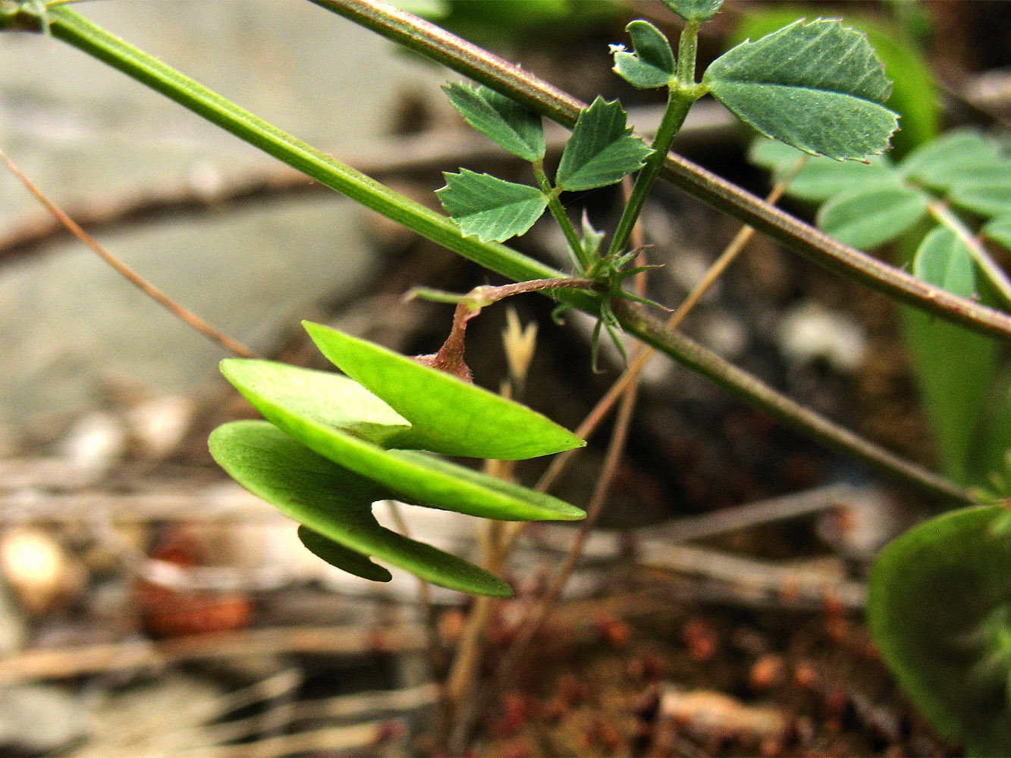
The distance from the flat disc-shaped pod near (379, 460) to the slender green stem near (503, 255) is 0.5 in.
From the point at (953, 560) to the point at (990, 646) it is 0.3 in.
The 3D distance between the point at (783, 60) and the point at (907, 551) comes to 1.0 in.
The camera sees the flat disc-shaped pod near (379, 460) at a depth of 1.4 in.
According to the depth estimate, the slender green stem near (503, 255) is 1.7 in from the camera.
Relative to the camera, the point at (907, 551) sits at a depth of 2.1 in.
